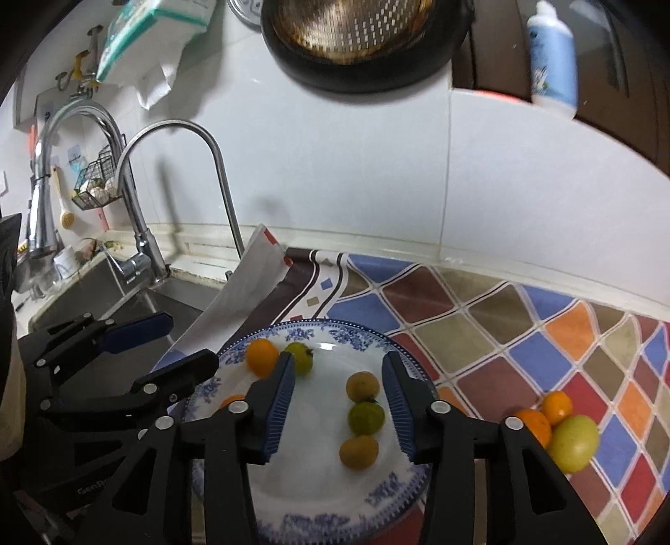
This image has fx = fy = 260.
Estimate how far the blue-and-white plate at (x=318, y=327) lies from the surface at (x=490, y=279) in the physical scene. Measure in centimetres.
20.4cm
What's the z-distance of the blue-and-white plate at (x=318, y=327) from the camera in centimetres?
26.7cm
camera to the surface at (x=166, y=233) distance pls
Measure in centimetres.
48.2cm
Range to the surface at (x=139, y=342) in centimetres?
13.0cm
